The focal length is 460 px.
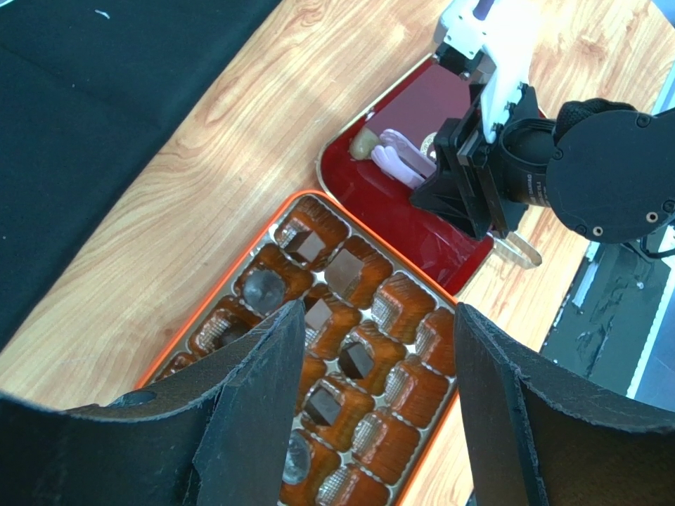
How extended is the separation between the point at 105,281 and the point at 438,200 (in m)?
0.24

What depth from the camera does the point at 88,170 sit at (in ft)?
1.04

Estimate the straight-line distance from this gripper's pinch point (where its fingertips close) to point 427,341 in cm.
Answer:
20.7

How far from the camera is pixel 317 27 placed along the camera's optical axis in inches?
15.84

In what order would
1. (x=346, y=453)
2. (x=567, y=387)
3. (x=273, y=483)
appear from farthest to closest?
(x=346, y=453), (x=273, y=483), (x=567, y=387)

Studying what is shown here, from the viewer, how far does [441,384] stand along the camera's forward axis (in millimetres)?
332

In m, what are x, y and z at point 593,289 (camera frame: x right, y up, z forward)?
(0.270, -0.039, 0.457)

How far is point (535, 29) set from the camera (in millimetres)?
489

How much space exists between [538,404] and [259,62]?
1.218 feet

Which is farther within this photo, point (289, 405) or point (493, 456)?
point (289, 405)

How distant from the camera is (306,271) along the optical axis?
321 millimetres

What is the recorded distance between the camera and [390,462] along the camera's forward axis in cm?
32.1

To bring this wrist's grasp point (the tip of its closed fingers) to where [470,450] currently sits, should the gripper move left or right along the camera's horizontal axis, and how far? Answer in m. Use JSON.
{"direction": "right", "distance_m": 0.021}

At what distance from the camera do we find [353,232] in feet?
1.07

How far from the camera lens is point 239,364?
0.09m

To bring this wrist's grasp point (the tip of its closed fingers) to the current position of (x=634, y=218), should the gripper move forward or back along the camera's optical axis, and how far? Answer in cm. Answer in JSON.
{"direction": "forward", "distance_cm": 4.9}

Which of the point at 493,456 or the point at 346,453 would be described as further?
the point at 346,453

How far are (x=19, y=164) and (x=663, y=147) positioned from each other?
35.9 cm

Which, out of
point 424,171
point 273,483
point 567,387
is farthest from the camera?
point 424,171

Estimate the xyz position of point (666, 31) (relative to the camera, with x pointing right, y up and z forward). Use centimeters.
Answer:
(44.6, 30.1, 57.6)

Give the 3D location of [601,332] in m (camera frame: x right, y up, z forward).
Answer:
(0.276, -0.083, 0.450)

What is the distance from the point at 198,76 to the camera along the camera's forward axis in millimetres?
352

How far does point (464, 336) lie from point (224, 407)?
73mm

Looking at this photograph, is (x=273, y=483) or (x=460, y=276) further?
(x=460, y=276)

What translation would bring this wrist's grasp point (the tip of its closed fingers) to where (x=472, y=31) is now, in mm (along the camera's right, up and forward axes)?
(56, 135, 81)

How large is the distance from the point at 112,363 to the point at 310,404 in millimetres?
132
